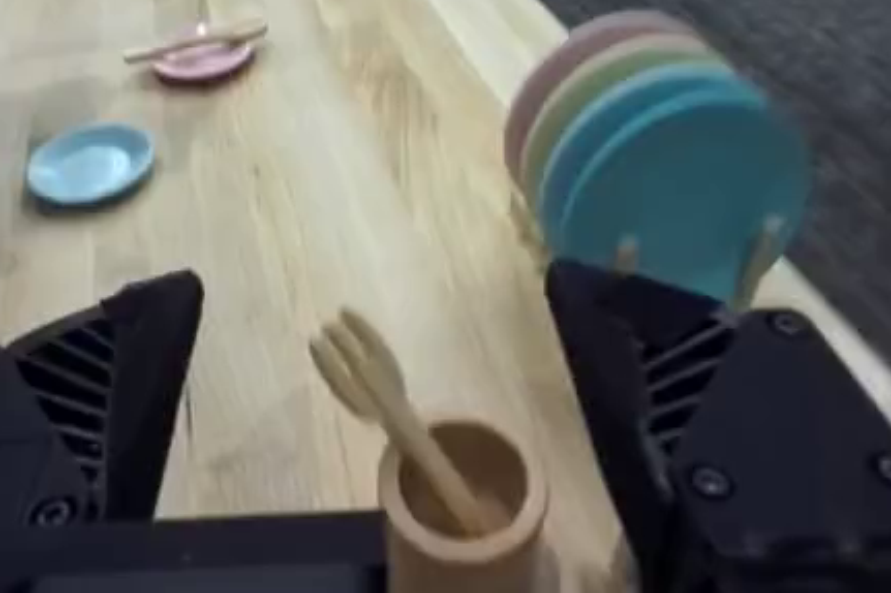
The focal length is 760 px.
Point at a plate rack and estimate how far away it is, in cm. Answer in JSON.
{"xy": [652, 160], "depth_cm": 30.7}
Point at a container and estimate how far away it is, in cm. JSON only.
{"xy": [464, 563], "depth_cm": 23.8}
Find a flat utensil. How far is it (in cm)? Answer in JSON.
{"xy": [195, 38], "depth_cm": 57.8}
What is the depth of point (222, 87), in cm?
55.5
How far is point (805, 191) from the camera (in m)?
0.33
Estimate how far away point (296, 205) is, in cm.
45.1
